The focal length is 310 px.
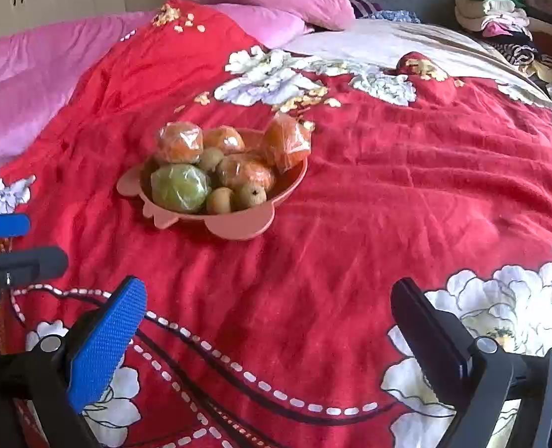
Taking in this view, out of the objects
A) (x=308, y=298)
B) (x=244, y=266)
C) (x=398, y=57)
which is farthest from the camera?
(x=398, y=57)

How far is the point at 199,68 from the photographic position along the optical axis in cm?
48.1

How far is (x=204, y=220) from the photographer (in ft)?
0.67

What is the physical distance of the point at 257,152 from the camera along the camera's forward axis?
0.819 ft

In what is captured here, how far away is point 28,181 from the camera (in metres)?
0.27

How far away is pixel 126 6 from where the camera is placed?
2052 mm

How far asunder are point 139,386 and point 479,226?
0.799ft

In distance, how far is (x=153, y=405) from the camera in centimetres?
13.0

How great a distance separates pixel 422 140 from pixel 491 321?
0.21 meters

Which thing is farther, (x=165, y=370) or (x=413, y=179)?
(x=413, y=179)

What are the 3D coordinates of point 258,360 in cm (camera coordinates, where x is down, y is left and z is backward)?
(7.0, 0.8, -14.5)

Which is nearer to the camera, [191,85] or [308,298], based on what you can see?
[308,298]

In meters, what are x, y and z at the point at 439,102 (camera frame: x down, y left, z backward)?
(-0.169, -0.237, -0.367)

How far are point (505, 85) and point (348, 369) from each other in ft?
2.00

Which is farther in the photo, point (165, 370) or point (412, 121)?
point (412, 121)

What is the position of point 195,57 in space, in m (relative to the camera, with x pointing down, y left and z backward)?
(-0.293, 0.143, -0.468)

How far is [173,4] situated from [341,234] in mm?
584

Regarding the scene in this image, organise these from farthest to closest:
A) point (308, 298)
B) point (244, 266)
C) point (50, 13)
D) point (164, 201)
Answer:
point (50, 13) > point (164, 201) > point (244, 266) > point (308, 298)

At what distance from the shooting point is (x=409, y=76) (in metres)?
0.41

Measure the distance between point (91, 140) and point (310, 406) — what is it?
1.281 ft

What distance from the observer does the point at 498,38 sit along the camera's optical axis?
3.334 ft

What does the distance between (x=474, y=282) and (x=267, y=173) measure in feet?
0.56

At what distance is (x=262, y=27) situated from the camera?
0.63 m
